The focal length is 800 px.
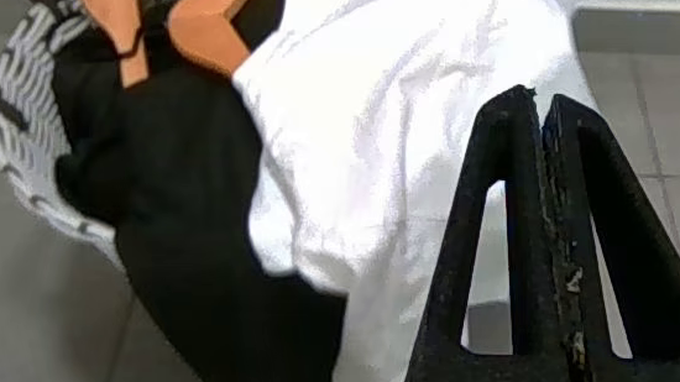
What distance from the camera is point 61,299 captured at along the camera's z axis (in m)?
0.896

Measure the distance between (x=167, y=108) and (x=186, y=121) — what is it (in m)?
0.019

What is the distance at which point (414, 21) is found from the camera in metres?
0.543

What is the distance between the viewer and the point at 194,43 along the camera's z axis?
0.609m

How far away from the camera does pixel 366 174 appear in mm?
490

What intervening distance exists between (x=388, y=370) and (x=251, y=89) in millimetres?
212

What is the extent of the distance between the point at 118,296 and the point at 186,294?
0.382m

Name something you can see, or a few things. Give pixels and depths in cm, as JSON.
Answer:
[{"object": "white garment", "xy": [393, 62], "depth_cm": 53.1}]

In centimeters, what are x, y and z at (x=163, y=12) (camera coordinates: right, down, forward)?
(-13.8, -14.5, 67.4)

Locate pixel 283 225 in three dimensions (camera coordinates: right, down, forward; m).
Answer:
(-0.031, 0.021, 0.510)

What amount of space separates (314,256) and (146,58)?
0.793ft

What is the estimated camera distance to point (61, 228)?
55.8 centimetres

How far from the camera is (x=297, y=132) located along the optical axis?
0.525 metres

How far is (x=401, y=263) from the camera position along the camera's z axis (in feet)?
1.655

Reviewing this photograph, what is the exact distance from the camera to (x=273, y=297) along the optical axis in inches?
21.43
